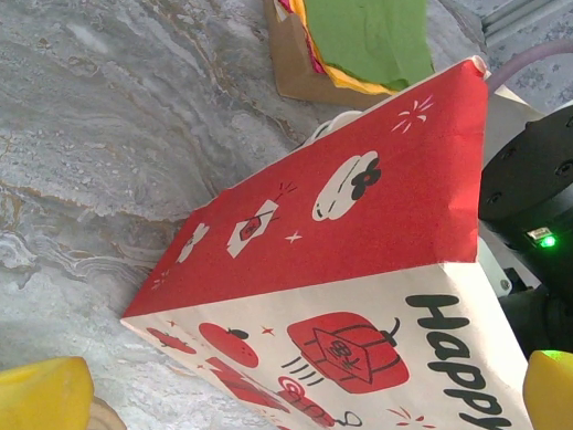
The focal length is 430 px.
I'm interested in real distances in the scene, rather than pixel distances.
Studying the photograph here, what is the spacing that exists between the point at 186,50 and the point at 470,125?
1.085 ft

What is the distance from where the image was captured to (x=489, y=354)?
12.2cm

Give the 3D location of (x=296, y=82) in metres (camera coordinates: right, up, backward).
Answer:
(0.010, 0.134, -0.438)

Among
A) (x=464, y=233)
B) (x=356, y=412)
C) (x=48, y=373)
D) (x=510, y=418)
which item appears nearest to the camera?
(x=48, y=373)

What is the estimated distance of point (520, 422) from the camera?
0.462ft

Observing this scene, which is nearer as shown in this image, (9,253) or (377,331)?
(377,331)

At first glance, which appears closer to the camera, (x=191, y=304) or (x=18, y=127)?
(x=191, y=304)

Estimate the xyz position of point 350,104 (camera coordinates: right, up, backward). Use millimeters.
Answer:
(75, 129, -504)

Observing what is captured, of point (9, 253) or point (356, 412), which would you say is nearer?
point (356, 412)

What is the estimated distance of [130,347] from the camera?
0.321m

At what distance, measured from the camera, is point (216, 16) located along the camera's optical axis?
43.3 cm

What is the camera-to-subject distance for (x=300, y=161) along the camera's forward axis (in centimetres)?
23.1

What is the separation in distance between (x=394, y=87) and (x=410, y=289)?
0.381 meters

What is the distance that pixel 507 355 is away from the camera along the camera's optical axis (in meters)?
0.124

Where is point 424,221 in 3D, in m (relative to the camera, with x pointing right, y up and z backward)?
(0.039, -0.002, -0.121)

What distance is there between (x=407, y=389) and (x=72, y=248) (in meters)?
0.252

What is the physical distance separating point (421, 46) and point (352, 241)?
467 millimetres

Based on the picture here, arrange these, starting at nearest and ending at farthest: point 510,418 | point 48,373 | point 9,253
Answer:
point 48,373 < point 510,418 < point 9,253

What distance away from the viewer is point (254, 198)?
0.833 ft

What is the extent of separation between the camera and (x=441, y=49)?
2.240ft

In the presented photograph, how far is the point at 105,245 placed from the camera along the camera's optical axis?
12.83 inches

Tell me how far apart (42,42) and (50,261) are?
0.545 ft

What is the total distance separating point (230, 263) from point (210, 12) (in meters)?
0.310
